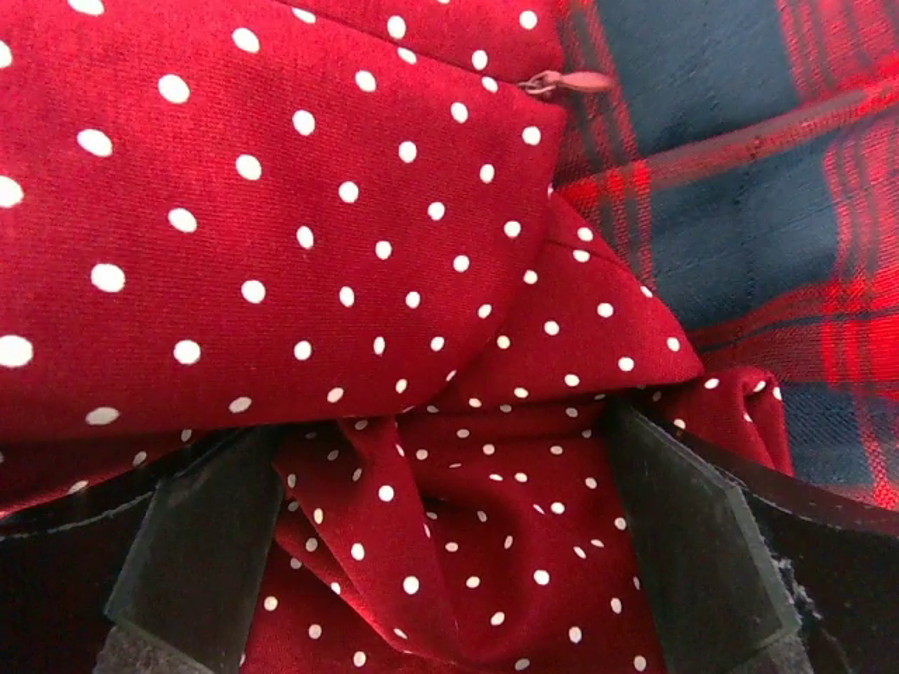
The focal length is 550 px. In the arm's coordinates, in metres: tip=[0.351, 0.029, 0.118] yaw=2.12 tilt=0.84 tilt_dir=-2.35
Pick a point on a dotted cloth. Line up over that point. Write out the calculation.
Dotted cloth: pixel (351, 211)
Spot straight below the gripper: (448, 414)
Error right in the picture ~ 0.003 m
Error up in the picture ~ 0.044 m
Picture right, in the arm's axes = (cos(yaw), sin(yaw)) = (cos(2.12), sin(2.12)) = (-0.522, 0.853)
Picture up, in the arm's axes = (-sin(yaw), cos(yaw)) = (-0.853, -0.522)
Move = error right * picture right + error up * picture up = 0.003 * (-0.522, 0.853) + 0.044 * (-0.853, -0.522) = (-0.039, -0.020) m
Goal = tip + move = (0.351, 0.029) + (-0.039, -0.020) = (0.312, 0.009) m
Distance to move = sqrt((-0.039)**2 + (-0.020)**2) = 0.044 m
Lined up before moving (within 0.02 m)? 0.044 >= 0.02, so no
